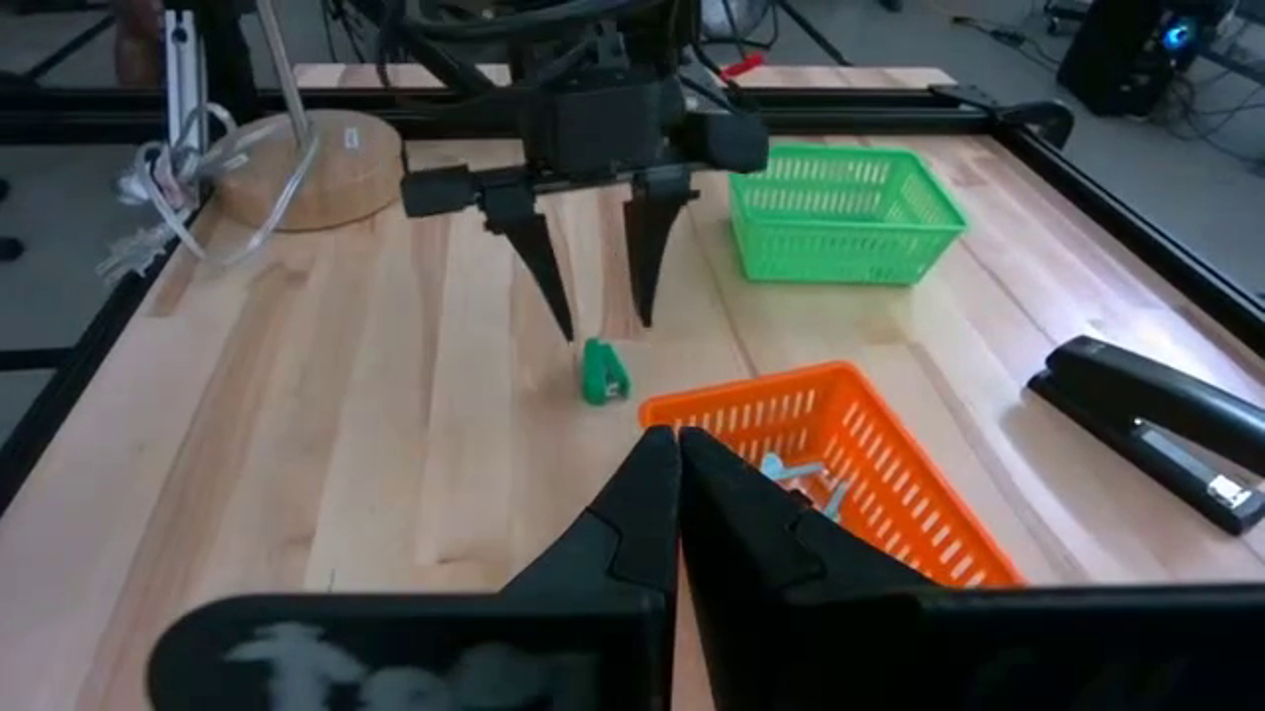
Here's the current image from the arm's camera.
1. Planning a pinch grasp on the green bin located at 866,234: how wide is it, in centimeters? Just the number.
15.3
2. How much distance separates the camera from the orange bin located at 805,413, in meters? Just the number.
0.321
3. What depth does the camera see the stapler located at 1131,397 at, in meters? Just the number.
0.346
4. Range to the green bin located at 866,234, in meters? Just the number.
0.422
